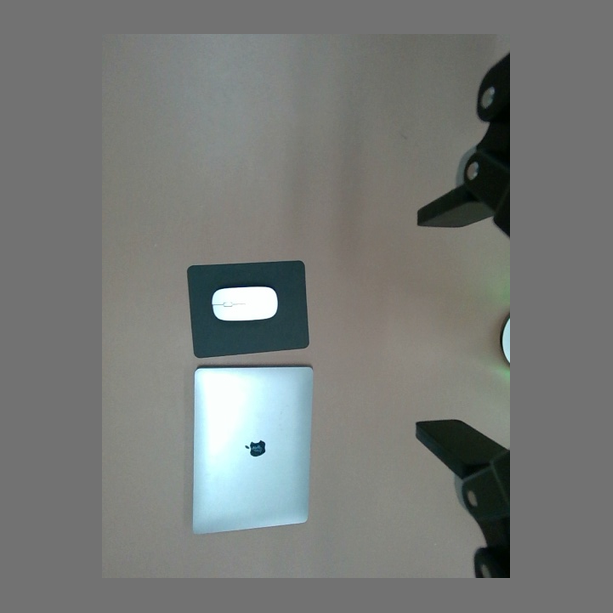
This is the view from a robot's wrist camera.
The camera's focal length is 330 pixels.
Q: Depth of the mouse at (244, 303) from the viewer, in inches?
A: 22.9 inches
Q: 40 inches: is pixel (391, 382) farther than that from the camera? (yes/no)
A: no
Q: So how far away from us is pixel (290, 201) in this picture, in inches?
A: 23.8 inches
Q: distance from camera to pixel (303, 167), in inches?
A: 23.8 inches
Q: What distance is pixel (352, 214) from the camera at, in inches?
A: 24.7 inches
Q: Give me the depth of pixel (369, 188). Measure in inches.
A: 24.9 inches
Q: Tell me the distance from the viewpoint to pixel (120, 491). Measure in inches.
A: 22.4 inches
